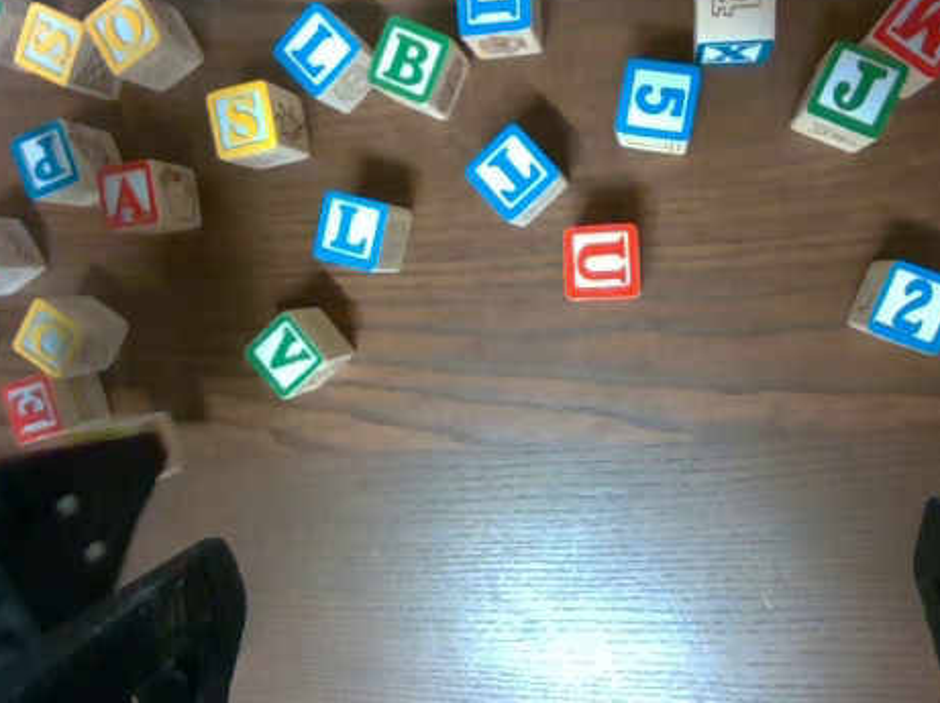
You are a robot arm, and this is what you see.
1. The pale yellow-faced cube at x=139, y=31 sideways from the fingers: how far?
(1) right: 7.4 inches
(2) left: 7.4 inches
2
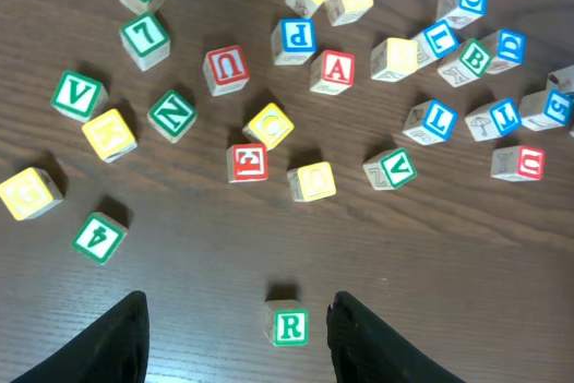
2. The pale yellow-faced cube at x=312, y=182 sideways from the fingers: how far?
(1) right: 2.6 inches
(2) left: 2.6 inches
1
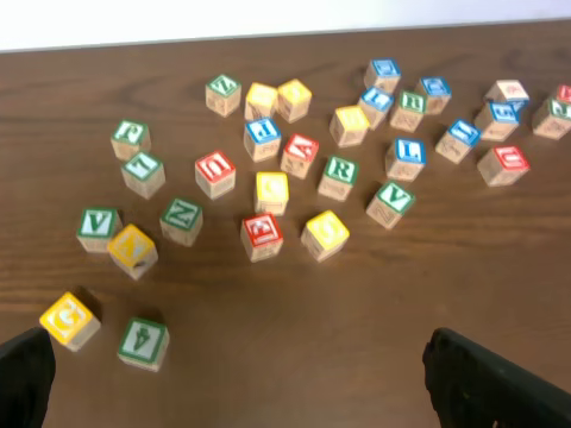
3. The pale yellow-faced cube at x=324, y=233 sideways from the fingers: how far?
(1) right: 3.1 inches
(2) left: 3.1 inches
1
